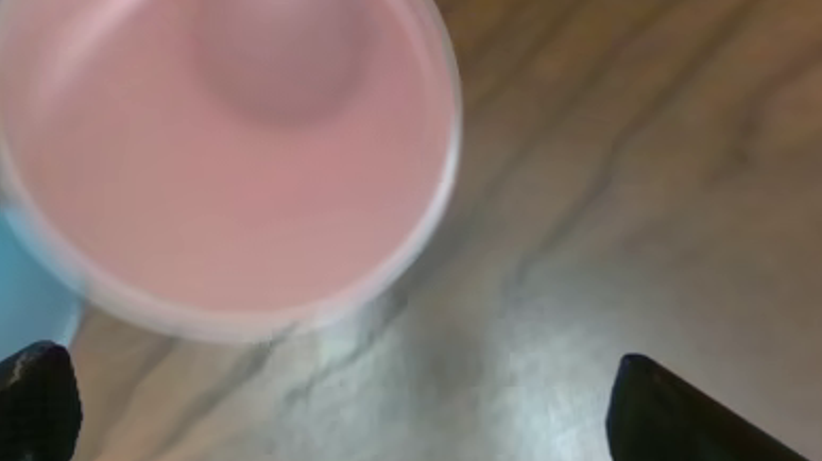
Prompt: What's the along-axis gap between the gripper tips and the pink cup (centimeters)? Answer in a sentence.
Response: That'd be 10.1 cm.

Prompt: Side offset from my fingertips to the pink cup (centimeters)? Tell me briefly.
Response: Should be 3.2 cm left.

